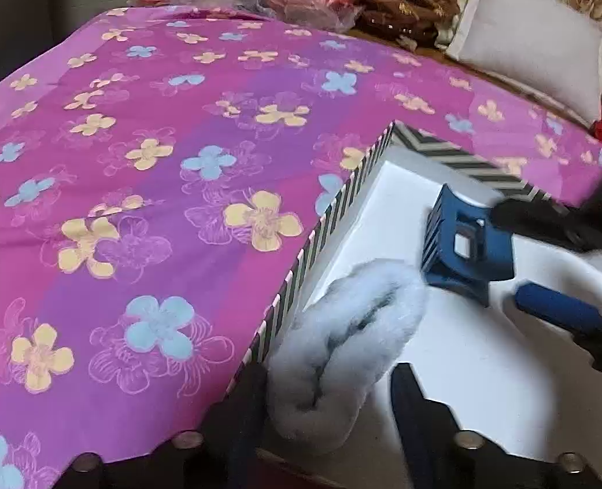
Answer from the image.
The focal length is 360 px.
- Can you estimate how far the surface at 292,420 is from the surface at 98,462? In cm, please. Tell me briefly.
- 6.2 cm or so.
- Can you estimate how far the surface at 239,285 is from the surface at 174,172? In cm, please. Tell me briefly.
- 10.8 cm or so.
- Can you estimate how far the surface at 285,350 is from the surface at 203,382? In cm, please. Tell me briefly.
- 5.8 cm or so.
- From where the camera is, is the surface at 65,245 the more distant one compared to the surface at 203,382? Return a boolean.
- True
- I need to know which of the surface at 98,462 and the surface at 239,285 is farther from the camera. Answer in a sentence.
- My answer is the surface at 239,285.
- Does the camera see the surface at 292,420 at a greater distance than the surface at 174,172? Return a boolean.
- False
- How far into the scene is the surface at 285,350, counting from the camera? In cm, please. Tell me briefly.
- Roughly 11.5 cm from the viewpoint.
